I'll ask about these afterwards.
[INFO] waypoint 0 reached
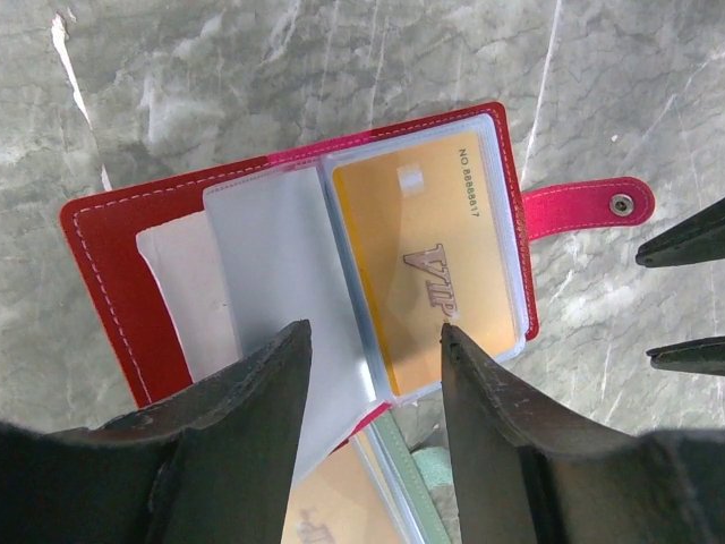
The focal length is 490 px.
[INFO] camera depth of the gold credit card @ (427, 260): 17.3 cm
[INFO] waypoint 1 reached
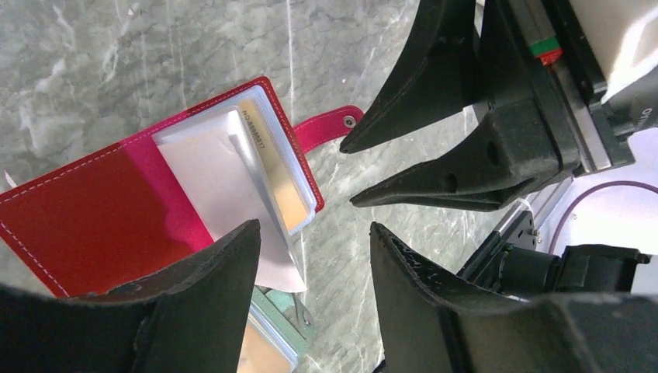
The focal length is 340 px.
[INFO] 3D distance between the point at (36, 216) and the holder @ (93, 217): 2.0 cm
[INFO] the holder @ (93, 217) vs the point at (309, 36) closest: the holder @ (93, 217)
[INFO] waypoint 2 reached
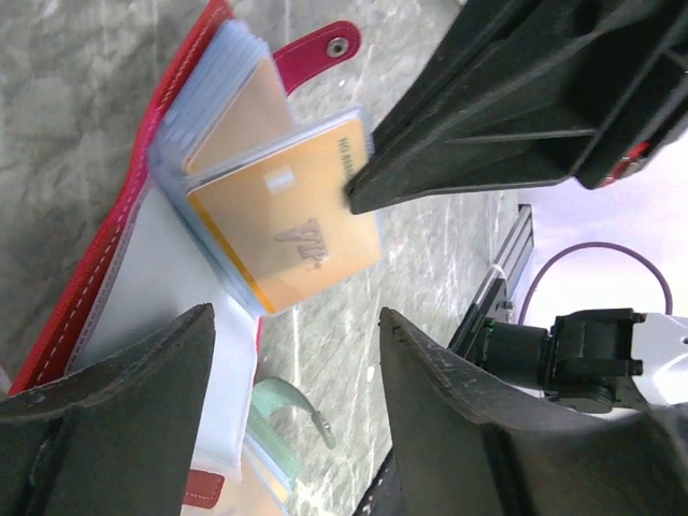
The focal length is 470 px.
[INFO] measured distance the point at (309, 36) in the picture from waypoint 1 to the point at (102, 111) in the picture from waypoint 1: 14.5 cm
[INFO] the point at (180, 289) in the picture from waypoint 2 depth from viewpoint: 14.5 cm
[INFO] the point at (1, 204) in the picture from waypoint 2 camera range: 12.2 cm
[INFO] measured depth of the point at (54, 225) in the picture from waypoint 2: 13.4 cm
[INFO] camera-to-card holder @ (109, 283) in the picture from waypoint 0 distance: 12.8 cm
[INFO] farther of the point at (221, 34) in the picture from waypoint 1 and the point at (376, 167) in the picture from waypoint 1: the point at (376, 167) in the picture from waypoint 1
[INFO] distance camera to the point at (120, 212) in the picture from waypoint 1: 16.2 cm
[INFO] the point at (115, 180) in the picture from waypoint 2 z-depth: 15.0 cm
